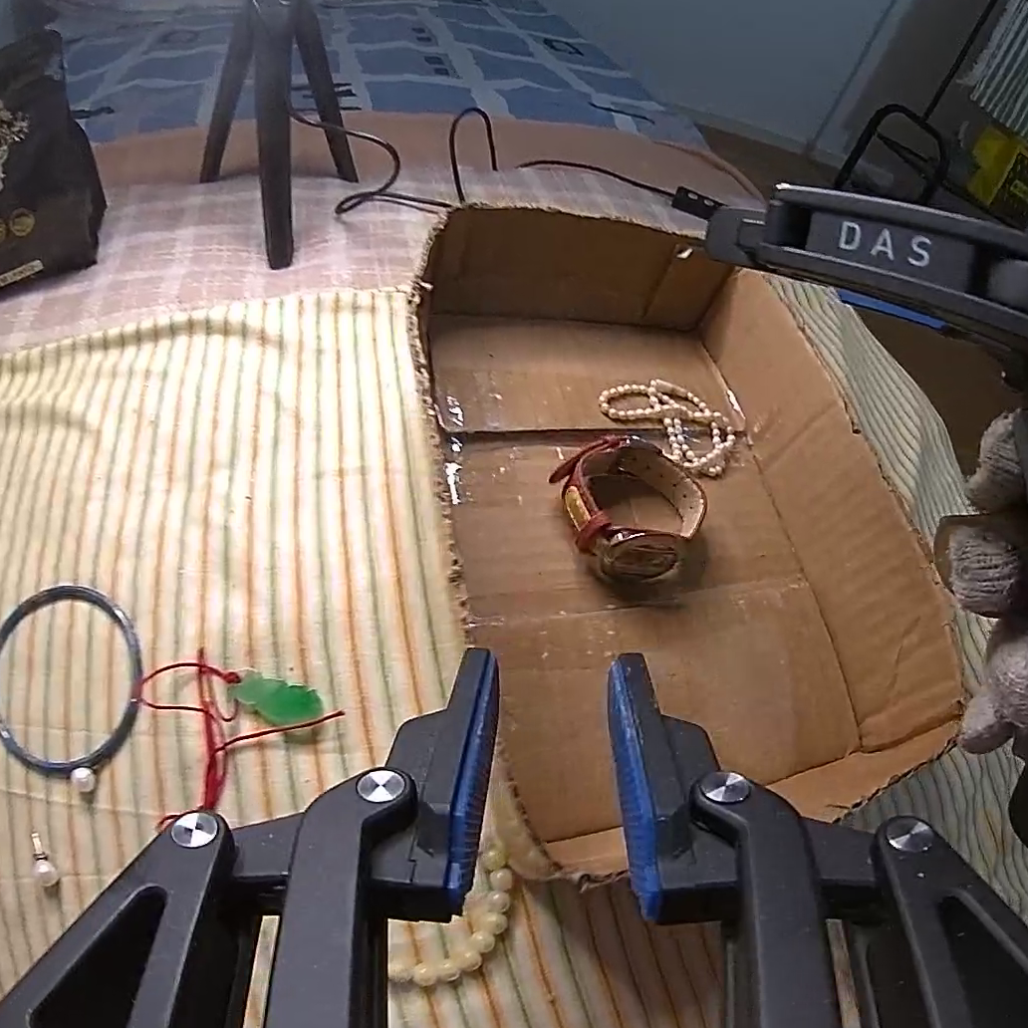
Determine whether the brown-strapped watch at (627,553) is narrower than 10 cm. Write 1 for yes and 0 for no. 1
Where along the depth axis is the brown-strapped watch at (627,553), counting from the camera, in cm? 22.6 cm
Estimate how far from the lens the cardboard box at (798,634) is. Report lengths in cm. 24.2 cm
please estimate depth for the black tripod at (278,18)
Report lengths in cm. 22.0 cm
